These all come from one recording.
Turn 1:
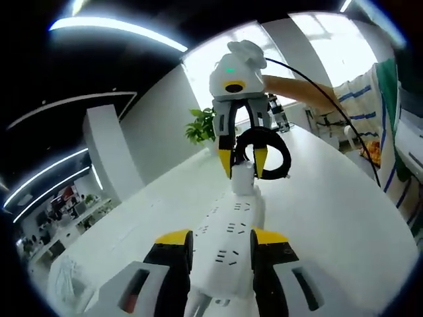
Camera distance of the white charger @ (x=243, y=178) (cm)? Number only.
22

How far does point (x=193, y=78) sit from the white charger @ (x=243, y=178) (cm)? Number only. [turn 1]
253

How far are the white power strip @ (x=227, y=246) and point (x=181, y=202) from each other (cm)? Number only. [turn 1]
28

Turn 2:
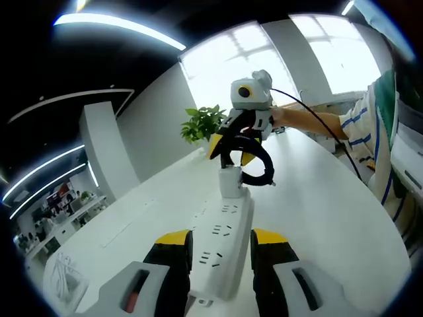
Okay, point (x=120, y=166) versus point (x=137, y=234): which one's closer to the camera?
point (x=137, y=234)

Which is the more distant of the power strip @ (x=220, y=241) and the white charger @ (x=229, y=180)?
white charger

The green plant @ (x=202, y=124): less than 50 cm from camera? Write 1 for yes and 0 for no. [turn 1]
0

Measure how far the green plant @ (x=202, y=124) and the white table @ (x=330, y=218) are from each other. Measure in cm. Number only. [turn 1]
90

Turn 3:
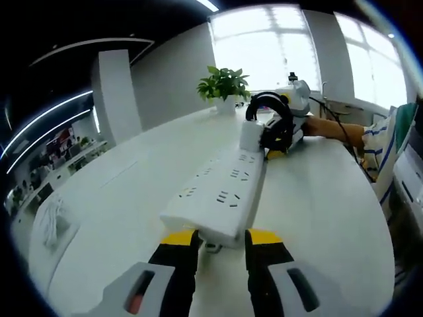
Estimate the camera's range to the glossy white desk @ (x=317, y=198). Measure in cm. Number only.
15

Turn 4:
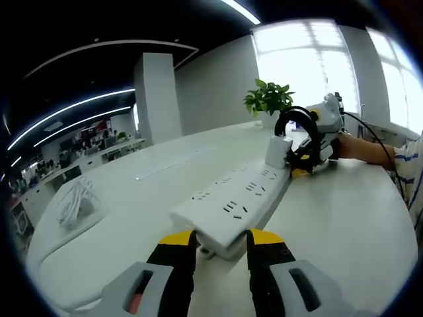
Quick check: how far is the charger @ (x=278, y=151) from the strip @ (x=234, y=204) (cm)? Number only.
13

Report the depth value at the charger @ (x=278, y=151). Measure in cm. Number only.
22

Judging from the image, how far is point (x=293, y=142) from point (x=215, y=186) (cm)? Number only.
44

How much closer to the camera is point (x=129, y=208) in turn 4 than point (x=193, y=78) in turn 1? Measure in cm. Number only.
192

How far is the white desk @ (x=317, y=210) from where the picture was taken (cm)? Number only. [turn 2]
15

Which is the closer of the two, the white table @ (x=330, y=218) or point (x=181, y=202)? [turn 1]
white table @ (x=330, y=218)

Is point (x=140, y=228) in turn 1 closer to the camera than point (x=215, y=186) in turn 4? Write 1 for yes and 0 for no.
0

